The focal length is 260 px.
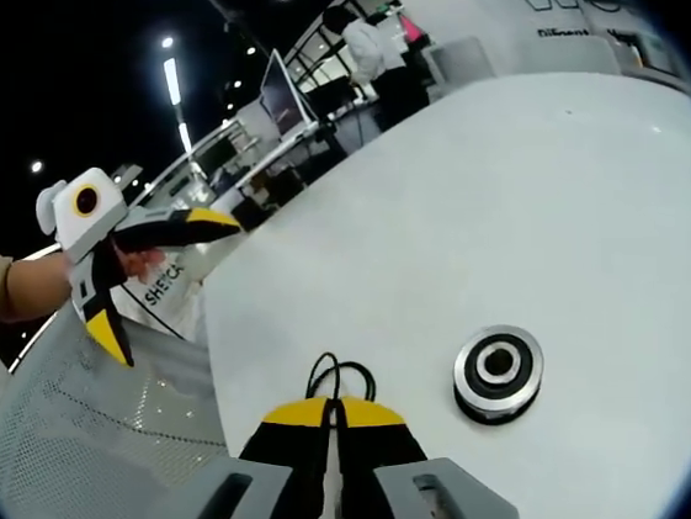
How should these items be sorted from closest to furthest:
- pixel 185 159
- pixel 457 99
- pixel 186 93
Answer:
pixel 457 99
pixel 186 93
pixel 185 159

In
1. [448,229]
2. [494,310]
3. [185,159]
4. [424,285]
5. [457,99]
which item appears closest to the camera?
[494,310]

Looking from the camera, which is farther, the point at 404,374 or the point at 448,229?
the point at 448,229

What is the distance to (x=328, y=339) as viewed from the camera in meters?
0.184

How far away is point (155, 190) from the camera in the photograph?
360.2 centimetres

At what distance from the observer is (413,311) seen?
16.4 cm

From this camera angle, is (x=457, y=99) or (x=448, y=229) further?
(x=457, y=99)

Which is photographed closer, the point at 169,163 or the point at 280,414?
the point at 280,414

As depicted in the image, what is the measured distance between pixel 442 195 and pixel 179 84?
3748 mm

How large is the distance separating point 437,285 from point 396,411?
0.088 meters

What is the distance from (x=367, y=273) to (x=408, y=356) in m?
0.093

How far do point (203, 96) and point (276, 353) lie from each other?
14.498 ft

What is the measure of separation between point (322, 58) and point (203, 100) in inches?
78.90

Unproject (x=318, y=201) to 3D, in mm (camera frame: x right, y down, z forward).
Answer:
(-47, -101, 446)

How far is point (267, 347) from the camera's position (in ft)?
0.698

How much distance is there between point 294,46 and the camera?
3.123 metres

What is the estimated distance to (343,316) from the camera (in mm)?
196

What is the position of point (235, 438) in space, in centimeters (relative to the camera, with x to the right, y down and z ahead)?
(-7.9, 13.1, 14.5)

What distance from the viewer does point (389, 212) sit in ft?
0.924

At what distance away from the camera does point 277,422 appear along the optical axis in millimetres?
74

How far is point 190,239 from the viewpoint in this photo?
191 mm

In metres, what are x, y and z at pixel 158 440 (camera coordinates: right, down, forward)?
(-0.208, 0.203, 0.181)

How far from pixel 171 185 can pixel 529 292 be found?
4.971m
